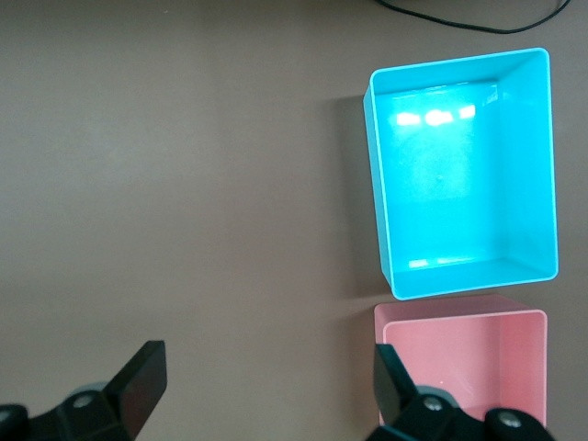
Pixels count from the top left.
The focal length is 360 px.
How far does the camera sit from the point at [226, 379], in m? around 0.625m
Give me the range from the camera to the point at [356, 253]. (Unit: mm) around 601mm
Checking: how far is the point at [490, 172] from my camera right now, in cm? around 58.9cm
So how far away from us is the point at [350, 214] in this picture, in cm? around 59.4cm
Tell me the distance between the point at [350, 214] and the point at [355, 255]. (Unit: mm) around 71mm
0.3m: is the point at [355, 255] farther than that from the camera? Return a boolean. true
